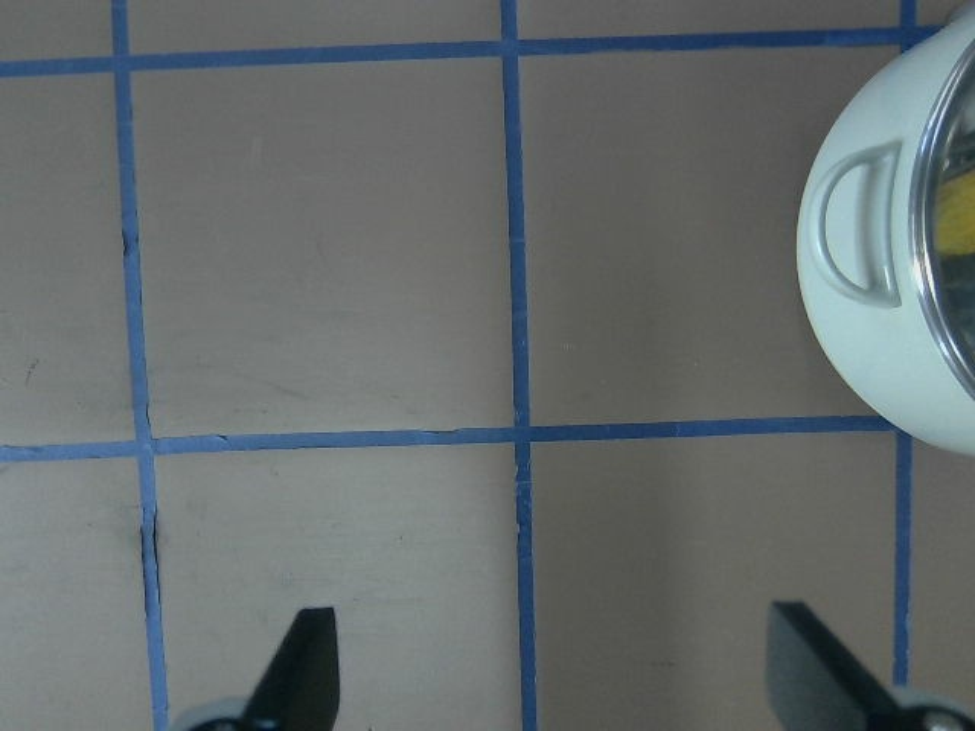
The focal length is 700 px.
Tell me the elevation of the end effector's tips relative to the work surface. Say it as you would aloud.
two hundred eighty-five millimetres
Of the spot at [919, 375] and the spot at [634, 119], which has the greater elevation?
the spot at [919, 375]
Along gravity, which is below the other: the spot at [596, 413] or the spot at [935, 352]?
the spot at [596, 413]
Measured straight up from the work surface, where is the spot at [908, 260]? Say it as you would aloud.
one hundred thirty-three millimetres
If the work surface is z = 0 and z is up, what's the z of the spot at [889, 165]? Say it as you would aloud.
one hundred twenty millimetres
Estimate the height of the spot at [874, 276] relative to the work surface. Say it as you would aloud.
one hundred fourteen millimetres
